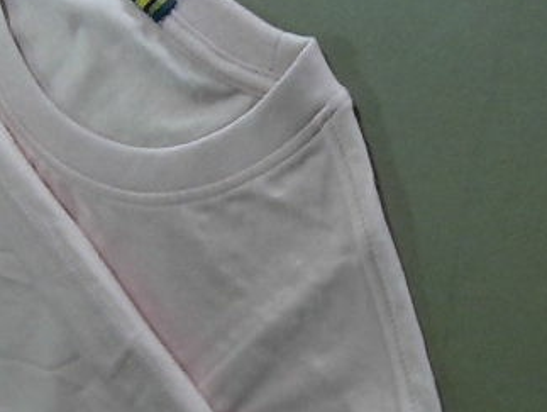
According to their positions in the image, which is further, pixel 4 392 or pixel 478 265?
pixel 4 392

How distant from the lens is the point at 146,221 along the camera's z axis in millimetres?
290

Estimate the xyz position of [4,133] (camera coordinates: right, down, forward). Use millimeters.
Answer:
(-103, -28, 312)

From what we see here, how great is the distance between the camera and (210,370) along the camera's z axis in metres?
0.28

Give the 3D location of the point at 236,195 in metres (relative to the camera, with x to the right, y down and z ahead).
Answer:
(-0.013, -0.004, 0.273)

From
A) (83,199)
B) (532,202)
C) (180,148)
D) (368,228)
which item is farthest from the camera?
(83,199)

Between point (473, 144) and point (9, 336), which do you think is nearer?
point (473, 144)

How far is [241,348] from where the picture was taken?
10.84 inches

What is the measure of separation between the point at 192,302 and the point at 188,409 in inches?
1.46

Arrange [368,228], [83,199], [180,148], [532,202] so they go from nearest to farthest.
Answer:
[532,202] → [368,228] → [180,148] → [83,199]

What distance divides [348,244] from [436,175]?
3.7 cm

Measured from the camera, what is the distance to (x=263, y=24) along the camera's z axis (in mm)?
266

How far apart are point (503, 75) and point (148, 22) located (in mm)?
128

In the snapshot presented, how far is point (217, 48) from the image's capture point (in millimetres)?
274

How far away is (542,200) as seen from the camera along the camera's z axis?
0.23m

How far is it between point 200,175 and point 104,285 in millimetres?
55

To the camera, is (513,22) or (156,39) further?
(156,39)

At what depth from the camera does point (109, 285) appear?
0.961 ft

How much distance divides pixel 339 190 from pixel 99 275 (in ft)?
0.32

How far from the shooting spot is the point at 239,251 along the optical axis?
0.900 ft

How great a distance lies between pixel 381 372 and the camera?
25.2 cm

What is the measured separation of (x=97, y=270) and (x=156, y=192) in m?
0.04

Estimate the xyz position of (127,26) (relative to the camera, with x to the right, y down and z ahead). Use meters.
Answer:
(-0.052, -0.065, 0.289)
